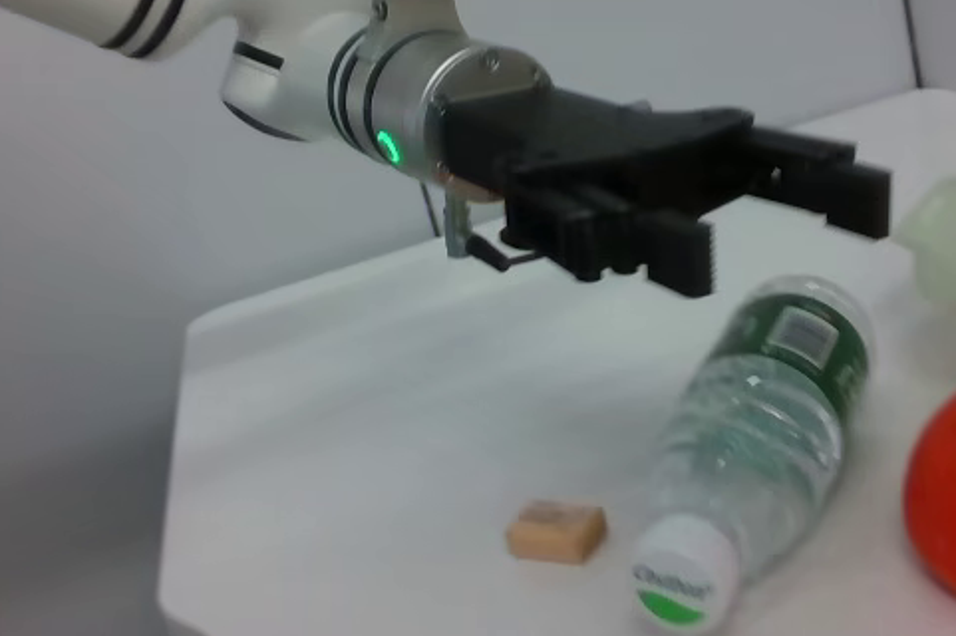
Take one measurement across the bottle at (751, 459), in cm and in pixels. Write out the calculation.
Physical size ≈ 5.6 cm
Opposite edges: (672, 419), (825, 496)
Size in the image = sqrt((825 - 672)^2 + (496 - 419)^2) = 171 px
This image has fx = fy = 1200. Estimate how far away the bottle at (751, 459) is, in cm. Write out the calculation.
Depth = focal length * physical size / size in the image = 1200 * 5.6 / 171 = 39.3 cm
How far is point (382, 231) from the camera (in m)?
0.909
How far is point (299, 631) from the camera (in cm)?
44.4
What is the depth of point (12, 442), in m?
0.886
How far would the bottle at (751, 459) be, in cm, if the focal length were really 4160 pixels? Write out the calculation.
Depth = focal length * physical size / size in the image = 4160 * 5.6 / 171 = 136.2 cm
